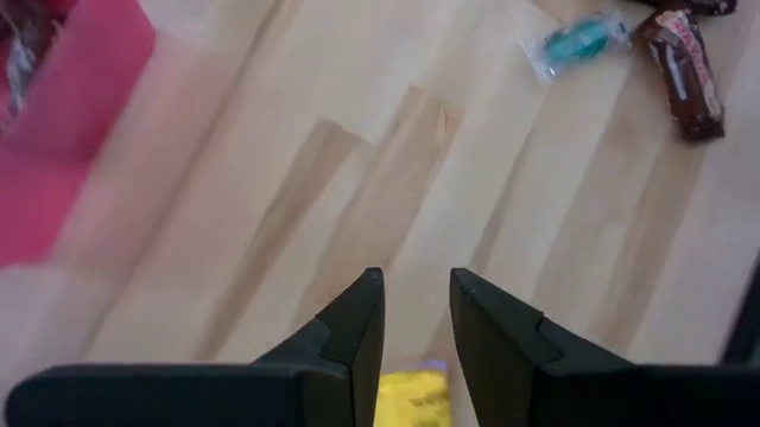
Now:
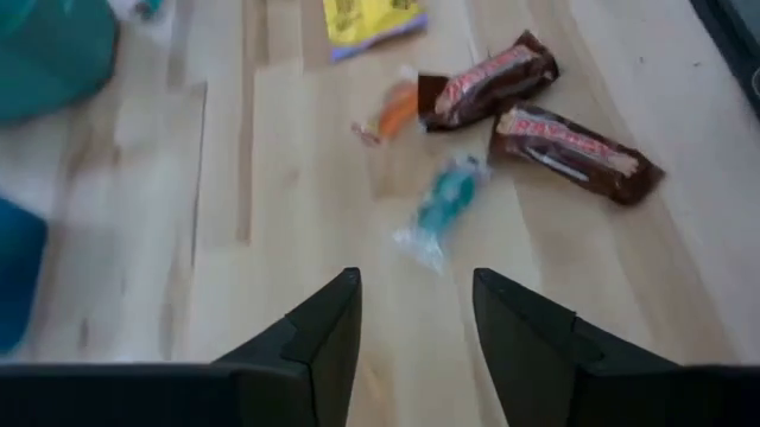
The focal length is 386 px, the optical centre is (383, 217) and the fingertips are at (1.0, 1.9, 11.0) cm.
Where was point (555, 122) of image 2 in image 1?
[698, 44]
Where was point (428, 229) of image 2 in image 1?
[550, 55]
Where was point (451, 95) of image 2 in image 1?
out of view
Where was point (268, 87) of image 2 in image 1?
out of view
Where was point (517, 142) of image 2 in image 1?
[665, 37]
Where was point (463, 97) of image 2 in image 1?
out of view
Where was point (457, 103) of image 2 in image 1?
out of view
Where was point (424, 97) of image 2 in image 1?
out of view
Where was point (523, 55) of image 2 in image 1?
out of view
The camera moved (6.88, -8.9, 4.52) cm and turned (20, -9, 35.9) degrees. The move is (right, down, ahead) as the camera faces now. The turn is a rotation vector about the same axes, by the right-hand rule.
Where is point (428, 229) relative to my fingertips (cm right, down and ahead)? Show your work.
In image 1: (550, 55)
Lens distortion: small
With the camera's turn undone = (550, 55) rotated by (-20, 9, -35.9) degrees = (515, 107)
Shift in y = 107 - 229 = -122 px
Pixels from centre = 107 - 217 = -110 px
Depth = (focal length × move down - pixels from centre × move ahead) / shift = (386 × (-8.9) - (-110) × 4.52) / (-122) = (-3435.4 - (-497.2)) / (-122) = -2938.2 / (-122) = 24.1 cm
Right of the camera = (x - centre x) × depth / focal length = (428 - 383) × 24.1 / 386 = 2.8 cm
Down from the camera = (y - centre y) × depth / focal length = (229 - 217) × 24.1 / 386 = 0.7 cm
Offset = (right, down, depth) - fingertips = (2.8, 0.7, 24.1) - (1.0, 1.9, 11.0) = (1.8, -1.2, 13.1) cm
Would the fingertips close on that exact spot? no
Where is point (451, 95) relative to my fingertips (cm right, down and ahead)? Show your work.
In image 1: out of view, so can't triangulate
Depth by eye ≈ 24.1 cm
Right of the camera = (x - centre x) × depth / focal length = (451 - 383) × 24.1 / 386 = 4.2 cm
Down from the camera = (y - centre y) × depth / focal length = (95 - 217) × 24.1 / 386 = -7.6 cm
Offset = (right, down, depth) - fingertips = (4.2, -7.6, 24.1) - (1.0, 1.9, 11.0) = (3.2, -9.5, 13.1) cm
Would the fingertips close on that exact spot? no
